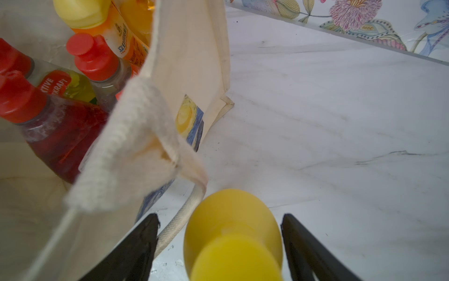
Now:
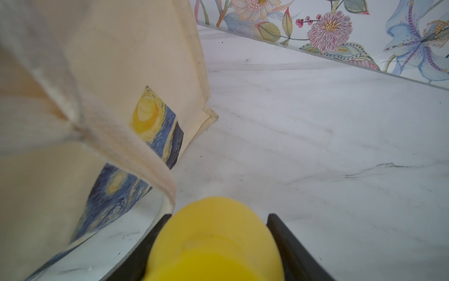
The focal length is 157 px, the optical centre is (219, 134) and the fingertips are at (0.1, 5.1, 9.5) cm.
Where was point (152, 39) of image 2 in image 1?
[190, 53]
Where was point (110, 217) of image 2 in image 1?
[154, 201]
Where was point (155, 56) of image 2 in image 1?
[191, 67]
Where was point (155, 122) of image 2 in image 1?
[189, 123]
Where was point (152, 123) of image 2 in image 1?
[187, 124]
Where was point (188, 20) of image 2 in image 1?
[221, 26]
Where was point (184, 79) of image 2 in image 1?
[210, 79]
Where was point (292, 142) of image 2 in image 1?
[306, 129]
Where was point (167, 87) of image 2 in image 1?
[198, 91]
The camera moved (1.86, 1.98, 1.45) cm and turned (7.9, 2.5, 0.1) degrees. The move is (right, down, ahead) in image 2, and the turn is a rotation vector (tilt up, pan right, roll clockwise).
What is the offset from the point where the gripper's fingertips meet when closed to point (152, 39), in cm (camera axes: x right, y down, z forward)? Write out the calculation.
Match in image 1: (190, 53)
Lens distortion: small
Without the rotation = (190, 53) rotated by (-7.9, -2.5, -0.1) degrees = (185, 78)
Disparity in y = 78 - 39 = 39 px
Pixels from centre = 78 - 134 = -56 px
Depth = (focal length × move down - pixels from centre × move ahead) / disparity = (157 × 1.98 - (-56) × 1.45) / 39 = (310.86 - (-81.2)) / 39 = 392.06 / 39 = 10.1 cm
Right of the camera ≈ -4.3 cm
Down from the camera ≈ -5.7 cm
Offset = (right, down, depth) - fingertips = (-4.3, -5.7, 10.1) - (0.1, 5.1, 9.5) = (-4.4, -10.8, 0.6) cm
Between the fingers? no
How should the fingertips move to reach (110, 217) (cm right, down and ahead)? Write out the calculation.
Match in image 1: (154, 201)
Lens distortion: small
Without the rotation = (154, 201) rotated by (-7.9, -2.5, -0.1) degrees = (141, 230)
Disparity in x = 141 - 110 = 31 px
Pixels from centre = 141 - 219 = -78 px
Depth = (focal length × move right - pixels from centre × move ahead) / disparity = (157 × 1.86 - (-78) × 1.45) / 31 = (292.02 - (-113.1)) / 31 = 405.12 / 31 = 13.1 cm
Right of the camera ≈ -9.1 cm
Down from the camera ≈ 6.5 cm
Offset = (right, down, depth) - fingertips = (-9.1, 6.5, 13.1) - (0.1, 5.1, 9.5) = (-9.2, 1.4, 3.6) cm
Between the fingers? no
